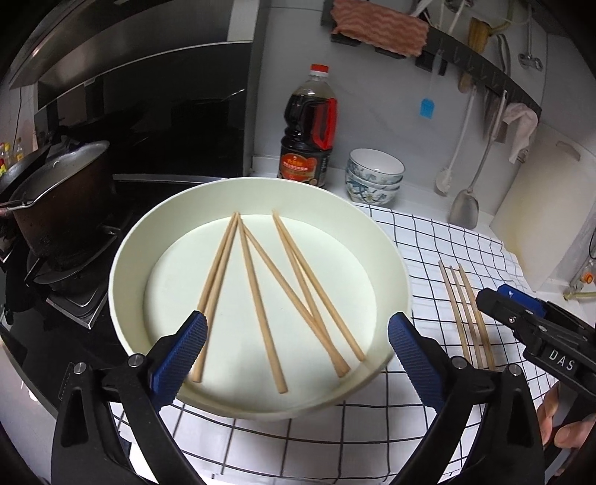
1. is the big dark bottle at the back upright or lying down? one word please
upright
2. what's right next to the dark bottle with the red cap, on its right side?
a stack of patterned bowls is next to the bottle.
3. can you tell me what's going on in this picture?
a gripper is held over a kitchen counter where wooden chopsticks lie in a big round white basin, with a few more on the checkered cloth and a pot on the stove to the left.
4. Is the distance from the camera to the spot at pixel (414, 262) greater than the distance to the round white basin near (123, 261)? Answer in JSON.
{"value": true}
